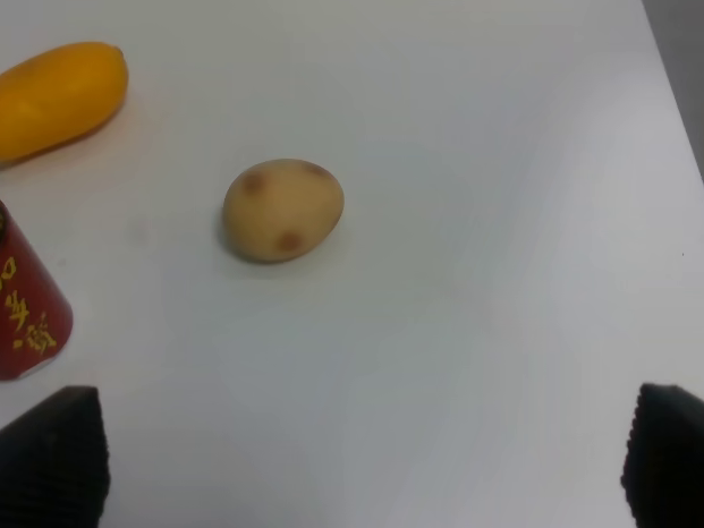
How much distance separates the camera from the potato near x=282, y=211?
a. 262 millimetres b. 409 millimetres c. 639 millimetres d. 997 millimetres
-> b.
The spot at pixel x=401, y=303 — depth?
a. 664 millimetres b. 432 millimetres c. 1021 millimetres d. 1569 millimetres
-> b.
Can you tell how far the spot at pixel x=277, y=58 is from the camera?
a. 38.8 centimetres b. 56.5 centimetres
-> b.
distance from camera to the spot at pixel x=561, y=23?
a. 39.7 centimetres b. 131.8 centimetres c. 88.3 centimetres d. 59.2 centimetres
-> d.
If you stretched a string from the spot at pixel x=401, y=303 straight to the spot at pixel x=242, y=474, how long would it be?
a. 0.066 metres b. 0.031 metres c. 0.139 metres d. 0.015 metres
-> c.
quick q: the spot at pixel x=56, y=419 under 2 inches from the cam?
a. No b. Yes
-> a.
